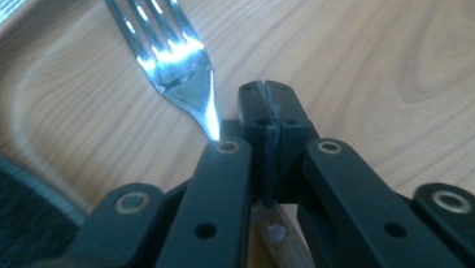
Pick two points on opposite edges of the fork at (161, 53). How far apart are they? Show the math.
Actual size ≈ 2.4 cm
Opposite edges: (141, 66), (196, 34)
Size in pixels = √((196 − 141)² + (66 − 34)²) = 64 px
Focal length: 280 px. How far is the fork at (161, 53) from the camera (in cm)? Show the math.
Distance from the camera = focal length × actual size ÷ size in pixels = 280 × 2.4 ÷ 64 = 10.5 cm
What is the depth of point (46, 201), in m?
0.08
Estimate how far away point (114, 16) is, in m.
0.11
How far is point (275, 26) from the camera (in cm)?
11.3
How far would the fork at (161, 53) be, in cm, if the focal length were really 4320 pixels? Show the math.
Distance from the camera = focal length × actual size ÷ size in pixels = 4320 × 2.4 ÷ 64 = 162.0 cm
